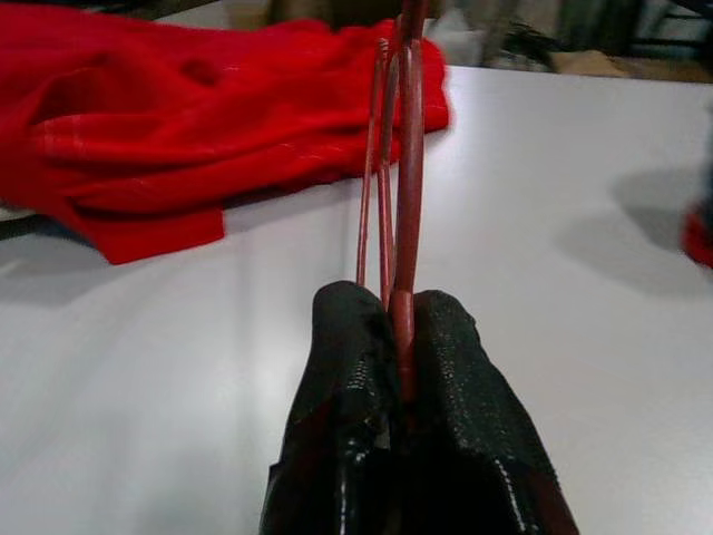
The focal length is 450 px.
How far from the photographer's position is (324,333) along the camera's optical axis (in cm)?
7.6

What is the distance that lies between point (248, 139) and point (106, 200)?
0.333ft

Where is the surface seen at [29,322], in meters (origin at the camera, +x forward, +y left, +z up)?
(0.237, 0.173, -0.031)

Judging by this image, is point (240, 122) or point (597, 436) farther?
point (240, 122)

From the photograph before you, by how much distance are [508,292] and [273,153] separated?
0.183m

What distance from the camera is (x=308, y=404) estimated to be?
0.065 meters

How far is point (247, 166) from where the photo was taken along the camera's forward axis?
30.8 cm

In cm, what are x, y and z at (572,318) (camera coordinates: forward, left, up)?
(24.6, -11.6, -3.0)

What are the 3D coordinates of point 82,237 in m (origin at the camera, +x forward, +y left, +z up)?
(0.293, 0.179, 0.016)

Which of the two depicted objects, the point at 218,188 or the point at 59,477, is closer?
the point at 59,477

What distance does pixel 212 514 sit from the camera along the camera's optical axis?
165mm

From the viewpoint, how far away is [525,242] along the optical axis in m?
0.304

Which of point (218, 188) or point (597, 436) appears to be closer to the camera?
point (597, 436)

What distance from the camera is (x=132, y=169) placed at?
10.69 inches

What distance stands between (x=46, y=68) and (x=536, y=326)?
1.115 ft

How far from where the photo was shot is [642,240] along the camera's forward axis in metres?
0.309

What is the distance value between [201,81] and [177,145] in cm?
11.3

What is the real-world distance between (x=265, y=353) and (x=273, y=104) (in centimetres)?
22.4

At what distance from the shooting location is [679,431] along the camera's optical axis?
0.192 m

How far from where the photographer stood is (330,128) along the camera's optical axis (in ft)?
1.153
